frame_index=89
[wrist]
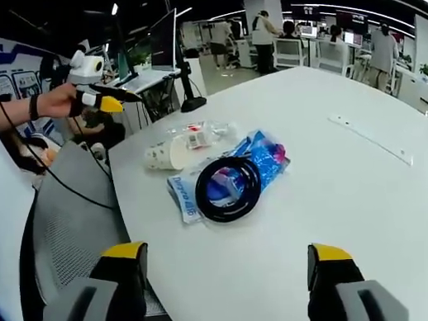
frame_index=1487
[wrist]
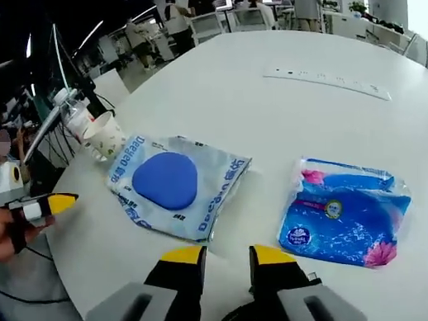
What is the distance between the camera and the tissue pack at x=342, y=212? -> 0.128 metres or so.
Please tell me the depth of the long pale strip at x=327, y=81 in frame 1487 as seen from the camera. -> About 0.277 metres from the camera.
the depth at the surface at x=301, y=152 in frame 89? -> Its depth is about 0.345 metres.
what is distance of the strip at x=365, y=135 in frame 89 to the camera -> Estimated at 0.340 metres.
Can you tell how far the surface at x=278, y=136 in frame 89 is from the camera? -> The camera is 0.403 metres from the surface at x=278, y=136 in frame 89.
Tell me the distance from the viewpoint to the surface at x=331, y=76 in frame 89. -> The camera is 0.720 metres from the surface at x=331, y=76 in frame 89.
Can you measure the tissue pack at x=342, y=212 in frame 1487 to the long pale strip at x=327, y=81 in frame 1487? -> Roughly 0.284 metres.
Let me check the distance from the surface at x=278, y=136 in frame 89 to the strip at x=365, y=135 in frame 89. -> Around 0.265 metres, point to point.
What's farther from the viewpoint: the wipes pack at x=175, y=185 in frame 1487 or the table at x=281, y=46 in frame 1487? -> That's the table.
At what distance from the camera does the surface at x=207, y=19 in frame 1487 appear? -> The surface at x=207, y=19 in frame 1487 sits about 1.983 metres away.
